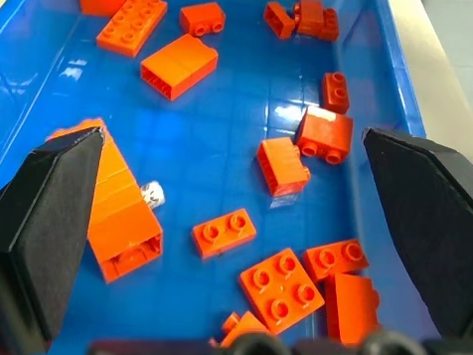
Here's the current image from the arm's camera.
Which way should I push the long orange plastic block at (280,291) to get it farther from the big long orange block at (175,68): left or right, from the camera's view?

Right.

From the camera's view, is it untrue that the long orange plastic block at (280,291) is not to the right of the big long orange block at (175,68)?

Yes.

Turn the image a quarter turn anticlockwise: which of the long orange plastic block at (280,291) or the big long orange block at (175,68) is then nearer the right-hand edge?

The long orange plastic block.

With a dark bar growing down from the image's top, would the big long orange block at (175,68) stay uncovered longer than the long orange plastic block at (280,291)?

No.

